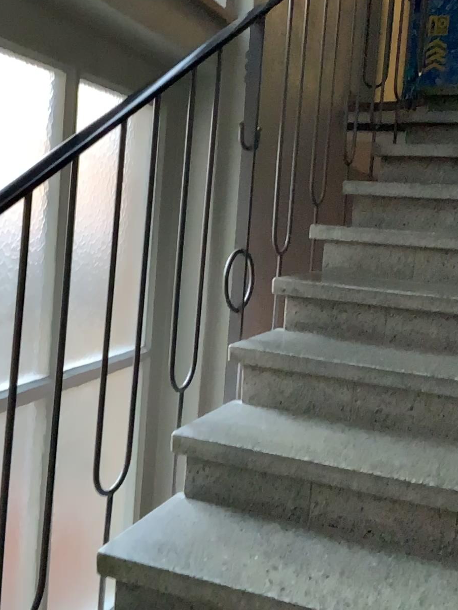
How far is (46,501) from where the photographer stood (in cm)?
154

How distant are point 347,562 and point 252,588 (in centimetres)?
23

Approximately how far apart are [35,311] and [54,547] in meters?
0.74

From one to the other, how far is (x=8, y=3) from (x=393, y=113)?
1.91 meters

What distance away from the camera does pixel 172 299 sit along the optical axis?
6.47 feet

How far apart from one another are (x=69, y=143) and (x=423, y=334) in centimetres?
125

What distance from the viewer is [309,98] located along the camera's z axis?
2.76 meters

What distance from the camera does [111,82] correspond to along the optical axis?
2315 millimetres

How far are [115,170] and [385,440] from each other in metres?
0.91

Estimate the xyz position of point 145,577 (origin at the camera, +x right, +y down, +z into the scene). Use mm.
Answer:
(-163, 533, 1613)

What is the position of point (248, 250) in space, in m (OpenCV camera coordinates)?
(0.06, -0.16, 2.41)

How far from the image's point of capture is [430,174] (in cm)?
301

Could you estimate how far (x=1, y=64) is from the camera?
1861mm

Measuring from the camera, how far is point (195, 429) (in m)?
1.96

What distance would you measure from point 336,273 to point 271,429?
744mm

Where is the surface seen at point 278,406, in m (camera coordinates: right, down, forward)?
(0.13, 0.27, 2.14)

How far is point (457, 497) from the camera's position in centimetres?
169

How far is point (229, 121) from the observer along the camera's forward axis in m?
2.75
